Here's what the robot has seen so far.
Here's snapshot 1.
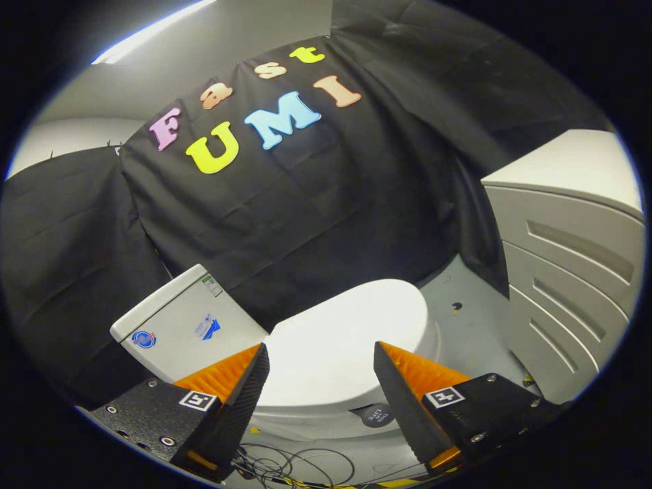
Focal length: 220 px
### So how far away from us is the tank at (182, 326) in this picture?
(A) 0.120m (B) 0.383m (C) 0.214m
B

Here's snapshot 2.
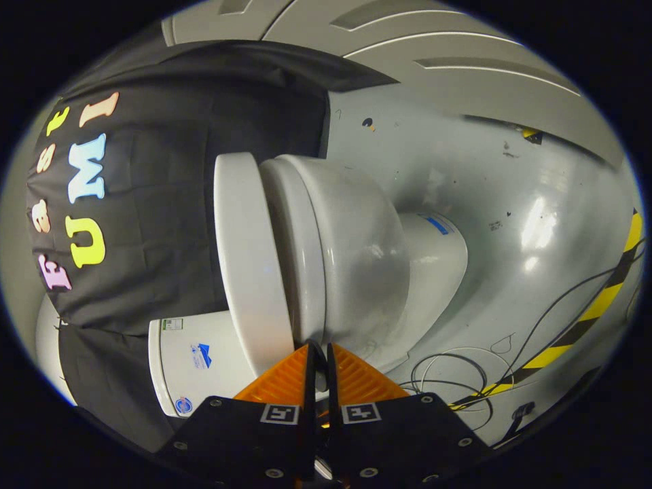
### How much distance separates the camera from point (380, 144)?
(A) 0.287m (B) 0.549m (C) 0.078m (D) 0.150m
B

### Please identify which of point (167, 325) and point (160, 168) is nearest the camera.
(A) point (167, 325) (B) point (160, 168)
A

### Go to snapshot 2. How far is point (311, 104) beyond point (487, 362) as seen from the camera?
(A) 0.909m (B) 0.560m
B

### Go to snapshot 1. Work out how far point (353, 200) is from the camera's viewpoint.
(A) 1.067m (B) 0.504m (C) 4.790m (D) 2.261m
A

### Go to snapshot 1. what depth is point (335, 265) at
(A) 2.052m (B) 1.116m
B

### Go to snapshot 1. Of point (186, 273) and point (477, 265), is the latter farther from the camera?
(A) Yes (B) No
A

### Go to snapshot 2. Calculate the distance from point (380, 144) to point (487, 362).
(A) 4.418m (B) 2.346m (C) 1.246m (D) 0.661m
D

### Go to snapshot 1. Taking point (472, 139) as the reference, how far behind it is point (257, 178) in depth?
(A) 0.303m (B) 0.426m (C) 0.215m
B

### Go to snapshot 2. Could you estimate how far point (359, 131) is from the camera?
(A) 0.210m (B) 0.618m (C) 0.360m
B

